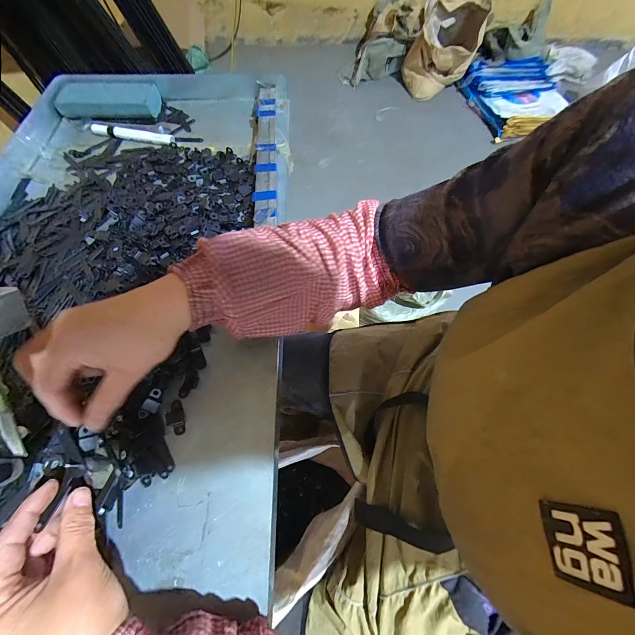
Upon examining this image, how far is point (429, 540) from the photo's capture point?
0.348 metres

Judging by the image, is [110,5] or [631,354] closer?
[631,354]

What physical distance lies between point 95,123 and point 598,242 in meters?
0.673

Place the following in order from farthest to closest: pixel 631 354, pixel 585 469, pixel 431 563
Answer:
pixel 431 563 > pixel 585 469 > pixel 631 354

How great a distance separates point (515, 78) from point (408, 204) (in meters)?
2.406

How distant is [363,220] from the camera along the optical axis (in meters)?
0.309

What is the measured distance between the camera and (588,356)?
0.523 ft

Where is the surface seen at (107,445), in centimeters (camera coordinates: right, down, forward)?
(-19.7, 12.1, 27.5)

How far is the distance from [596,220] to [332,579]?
1.860 feet

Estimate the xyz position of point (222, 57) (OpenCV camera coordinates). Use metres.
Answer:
(-0.624, -1.708, 1.916)

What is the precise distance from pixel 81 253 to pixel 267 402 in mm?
296

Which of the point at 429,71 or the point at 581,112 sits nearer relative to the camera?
the point at 581,112

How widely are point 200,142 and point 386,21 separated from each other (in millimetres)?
1929

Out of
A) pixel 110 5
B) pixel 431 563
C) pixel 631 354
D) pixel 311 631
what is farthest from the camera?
pixel 110 5

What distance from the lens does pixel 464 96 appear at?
1765 mm

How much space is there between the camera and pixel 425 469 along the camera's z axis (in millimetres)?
367

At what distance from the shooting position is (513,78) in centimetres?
184.2

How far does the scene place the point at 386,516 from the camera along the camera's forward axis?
40.5cm

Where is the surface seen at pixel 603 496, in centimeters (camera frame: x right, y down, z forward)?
(15.6, 9.7, 15.9)

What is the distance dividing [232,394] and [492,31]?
2.710 metres

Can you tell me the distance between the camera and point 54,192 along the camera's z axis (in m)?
0.423

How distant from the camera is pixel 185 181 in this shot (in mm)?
431

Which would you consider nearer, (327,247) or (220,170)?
(327,247)
